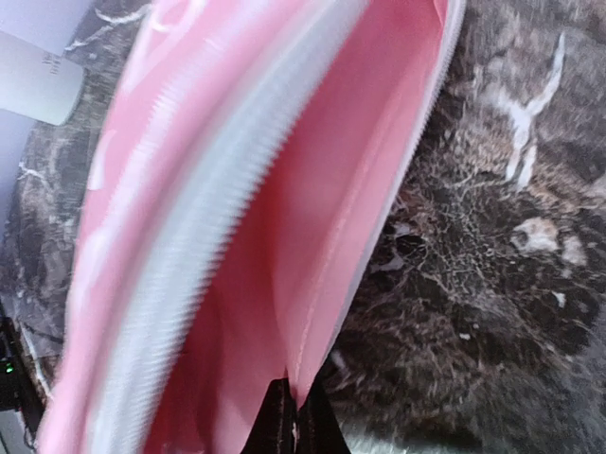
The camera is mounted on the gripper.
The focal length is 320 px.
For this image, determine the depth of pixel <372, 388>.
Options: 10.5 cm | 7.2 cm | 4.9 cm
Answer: 10.5 cm
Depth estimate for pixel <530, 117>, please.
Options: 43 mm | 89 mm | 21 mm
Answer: 89 mm
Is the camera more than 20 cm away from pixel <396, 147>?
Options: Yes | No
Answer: No
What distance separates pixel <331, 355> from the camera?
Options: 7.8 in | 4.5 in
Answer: 4.5 in
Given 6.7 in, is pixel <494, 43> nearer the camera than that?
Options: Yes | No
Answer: Yes
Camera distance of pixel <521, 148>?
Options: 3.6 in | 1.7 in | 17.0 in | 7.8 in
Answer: 3.6 in
